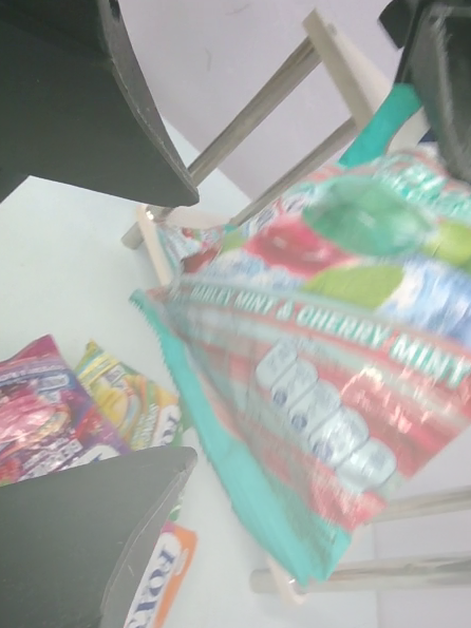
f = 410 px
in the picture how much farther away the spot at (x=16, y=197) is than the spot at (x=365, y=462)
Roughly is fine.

Around 40 cm.

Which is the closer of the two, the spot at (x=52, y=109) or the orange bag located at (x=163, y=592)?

The spot at (x=52, y=109).

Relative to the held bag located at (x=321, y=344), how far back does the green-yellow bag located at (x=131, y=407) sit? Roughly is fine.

Around 33 cm.

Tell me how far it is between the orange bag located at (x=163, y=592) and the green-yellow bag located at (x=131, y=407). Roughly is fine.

Around 17 cm.

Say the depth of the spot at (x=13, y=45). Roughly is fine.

Around 7 cm.

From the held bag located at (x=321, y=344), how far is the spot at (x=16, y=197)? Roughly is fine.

Around 50 cm.

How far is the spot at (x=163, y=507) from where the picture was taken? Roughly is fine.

Around 10 cm.

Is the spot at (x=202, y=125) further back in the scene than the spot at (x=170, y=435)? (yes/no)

Yes.

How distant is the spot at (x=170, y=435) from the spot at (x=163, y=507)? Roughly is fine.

Around 36 cm.

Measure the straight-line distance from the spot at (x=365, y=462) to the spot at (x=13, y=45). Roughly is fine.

Around 10 cm.

